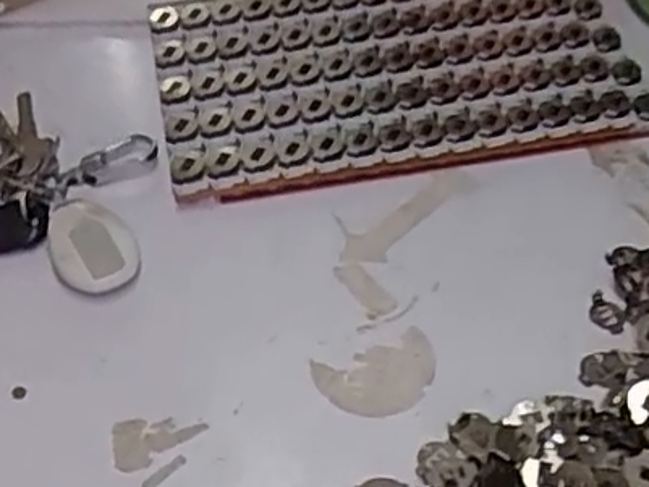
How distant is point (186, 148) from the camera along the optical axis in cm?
49.8

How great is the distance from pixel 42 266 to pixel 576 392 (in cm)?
25.3

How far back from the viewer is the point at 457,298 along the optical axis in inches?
17.30

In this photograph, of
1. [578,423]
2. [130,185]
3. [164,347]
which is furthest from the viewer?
[130,185]

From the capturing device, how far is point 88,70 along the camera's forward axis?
0.58 meters

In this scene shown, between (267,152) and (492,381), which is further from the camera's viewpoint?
(267,152)

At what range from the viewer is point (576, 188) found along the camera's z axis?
0.48 m

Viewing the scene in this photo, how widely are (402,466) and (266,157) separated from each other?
182 millimetres

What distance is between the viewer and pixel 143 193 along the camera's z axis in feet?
1.59

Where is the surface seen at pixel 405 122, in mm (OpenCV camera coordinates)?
(43, -65, 498)

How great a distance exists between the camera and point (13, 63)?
58.2 centimetres

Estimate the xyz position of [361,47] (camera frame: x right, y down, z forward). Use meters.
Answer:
(0.022, -0.113, 0.539)

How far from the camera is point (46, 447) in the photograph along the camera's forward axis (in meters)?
0.39

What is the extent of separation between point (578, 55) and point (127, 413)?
0.31m

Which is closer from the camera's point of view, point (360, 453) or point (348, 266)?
point (360, 453)

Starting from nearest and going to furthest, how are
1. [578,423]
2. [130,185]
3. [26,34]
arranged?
[578,423]
[130,185]
[26,34]

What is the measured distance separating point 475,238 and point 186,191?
0.15 m

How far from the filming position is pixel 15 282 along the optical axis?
448 millimetres

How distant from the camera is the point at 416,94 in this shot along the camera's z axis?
20.02 inches

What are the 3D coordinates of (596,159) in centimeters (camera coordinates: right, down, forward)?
(14.4, -4.5, 49.0)

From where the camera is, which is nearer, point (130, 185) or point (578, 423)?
point (578, 423)

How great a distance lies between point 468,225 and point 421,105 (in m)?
0.08

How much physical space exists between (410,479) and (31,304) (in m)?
0.19
